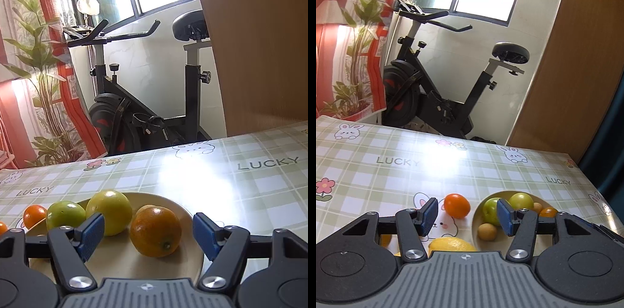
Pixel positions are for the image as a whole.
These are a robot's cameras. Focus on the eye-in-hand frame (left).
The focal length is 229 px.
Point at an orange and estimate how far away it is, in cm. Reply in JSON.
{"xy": [155, 231], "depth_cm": 16.9}
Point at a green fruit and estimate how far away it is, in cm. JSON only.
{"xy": [65, 215], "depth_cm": 21.6}
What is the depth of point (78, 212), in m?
0.221
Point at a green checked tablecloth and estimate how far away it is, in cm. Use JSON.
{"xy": [286, 204], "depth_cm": 20.0}
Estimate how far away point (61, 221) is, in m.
0.215
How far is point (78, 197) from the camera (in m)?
0.339
